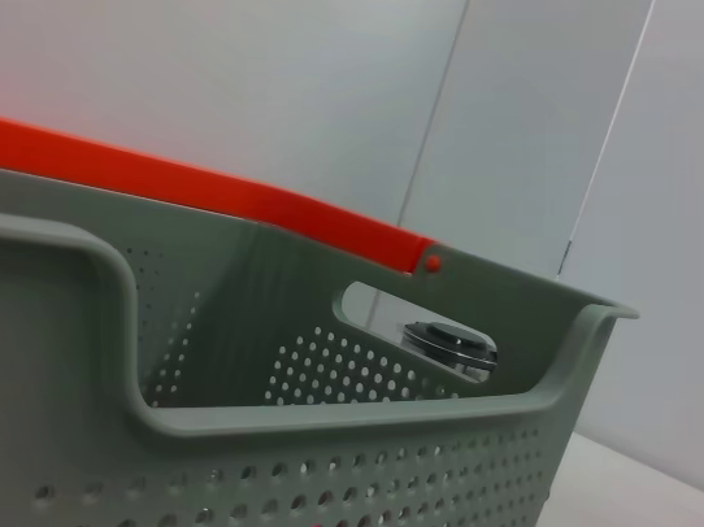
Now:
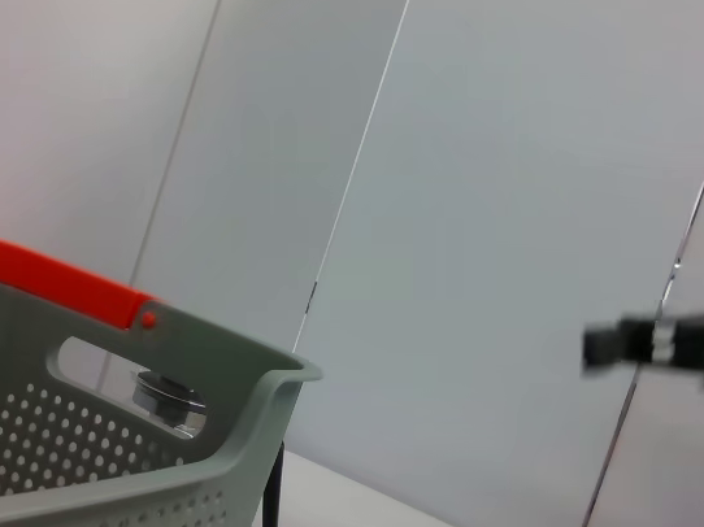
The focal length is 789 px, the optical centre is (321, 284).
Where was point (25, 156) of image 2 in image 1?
[305, 111]
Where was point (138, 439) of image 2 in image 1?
[424, 382]
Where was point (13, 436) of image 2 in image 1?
[303, 377]
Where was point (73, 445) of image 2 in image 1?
[360, 386]
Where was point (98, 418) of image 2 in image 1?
[383, 361]
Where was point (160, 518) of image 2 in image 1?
[486, 447]
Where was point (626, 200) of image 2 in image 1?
out of view
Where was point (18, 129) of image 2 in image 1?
[300, 84]
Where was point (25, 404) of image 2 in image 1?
[313, 346]
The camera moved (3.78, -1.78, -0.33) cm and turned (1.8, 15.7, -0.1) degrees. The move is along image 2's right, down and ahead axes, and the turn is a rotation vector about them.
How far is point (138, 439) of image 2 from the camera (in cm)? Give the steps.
In image 1: (424, 382)
Lens distortion: small
Without the rotation = (424, 382) rotated by (-1.8, -15.7, 0.1) degrees = (206, 408)
Shift in x = 206 − 138 = 68 px
Pixels from centre = 206 − 321 = -115 px
Depth = (focal length × move right − pixels from centre × move ahead) / shift = (789 × 3.78 − (-115) × (-0.33)) / 68 = (2982.42 − 37.95) / 68 = 2944.47 / 68 = 43.3 cm
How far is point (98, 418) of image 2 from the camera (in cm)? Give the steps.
In image 1: (383, 361)
Lens distortion: small
Without the rotation = (383, 361) rotated by (-1.8, -15.7, 0.1) degrees = (164, 388)
Shift in x = 164 − 98 = 66 px
Pixels from centre = 164 − 321 = -157 px
Depth = (focal length × move right − pixels from centre × move ahead) / shift = (789 × 3.78 − (-157) × (-0.33)) / 66 = (2982.42 − 51.81) / 66 = 2930.61 / 66 = 44.4 cm
